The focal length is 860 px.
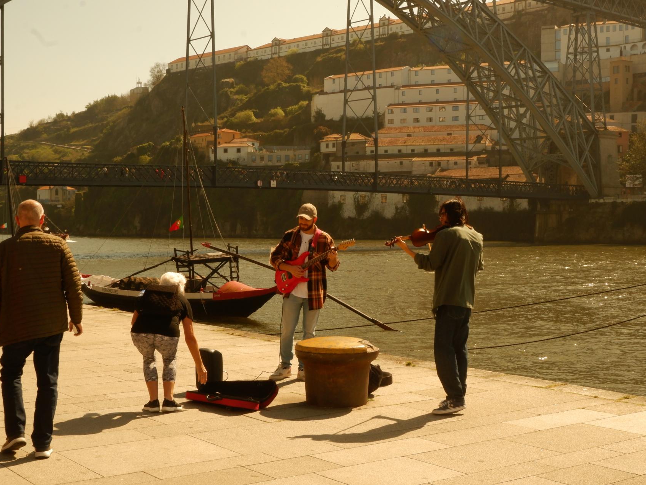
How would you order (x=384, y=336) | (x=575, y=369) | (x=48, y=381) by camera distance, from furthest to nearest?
(x=384, y=336)
(x=575, y=369)
(x=48, y=381)

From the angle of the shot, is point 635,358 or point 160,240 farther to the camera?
point 160,240

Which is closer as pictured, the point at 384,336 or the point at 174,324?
the point at 174,324

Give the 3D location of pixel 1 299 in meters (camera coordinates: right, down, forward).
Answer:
(-1.94, 0.35, 5.21)

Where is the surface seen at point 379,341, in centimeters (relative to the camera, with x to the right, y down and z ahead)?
(103, 179, 1559)

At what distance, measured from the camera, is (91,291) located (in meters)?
22.0

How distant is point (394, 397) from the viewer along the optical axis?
6.96m

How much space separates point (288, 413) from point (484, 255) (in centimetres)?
4025

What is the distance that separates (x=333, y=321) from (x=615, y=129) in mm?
61724

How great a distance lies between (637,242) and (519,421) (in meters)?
50.8

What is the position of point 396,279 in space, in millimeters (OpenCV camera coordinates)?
(2652, 1319, 30959)

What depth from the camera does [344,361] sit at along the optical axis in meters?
6.38

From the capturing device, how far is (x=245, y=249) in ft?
172

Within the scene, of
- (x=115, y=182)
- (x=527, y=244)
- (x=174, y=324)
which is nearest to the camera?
(x=174, y=324)

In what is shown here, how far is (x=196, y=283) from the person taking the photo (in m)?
21.1

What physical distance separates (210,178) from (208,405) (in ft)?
129

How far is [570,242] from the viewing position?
57126 millimetres

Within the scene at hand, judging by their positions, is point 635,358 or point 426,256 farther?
point 635,358

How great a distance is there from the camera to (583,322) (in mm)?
19259

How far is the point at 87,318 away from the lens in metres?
13.5

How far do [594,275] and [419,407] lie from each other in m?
26.2

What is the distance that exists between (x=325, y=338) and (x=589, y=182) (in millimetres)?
52242

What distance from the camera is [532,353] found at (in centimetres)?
1467
